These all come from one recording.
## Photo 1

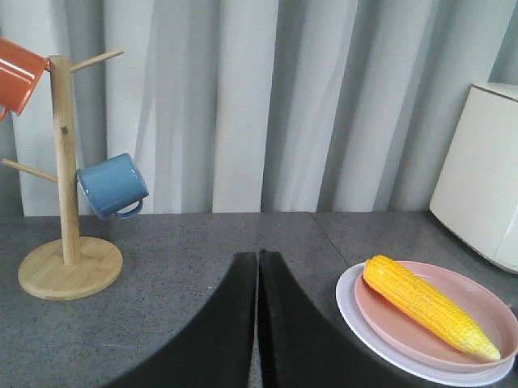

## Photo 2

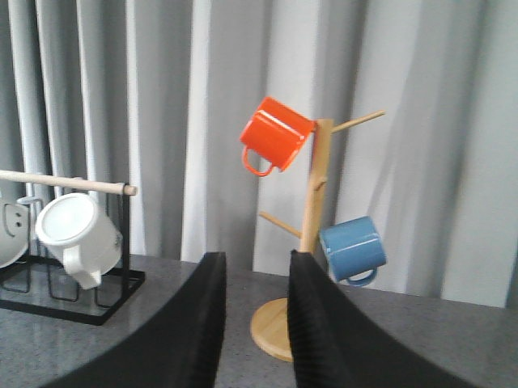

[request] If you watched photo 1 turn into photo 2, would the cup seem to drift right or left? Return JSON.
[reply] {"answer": "right"}
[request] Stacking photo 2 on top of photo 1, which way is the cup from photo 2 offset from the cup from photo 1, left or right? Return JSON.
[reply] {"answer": "right"}
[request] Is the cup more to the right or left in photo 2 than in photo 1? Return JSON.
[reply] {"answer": "right"}
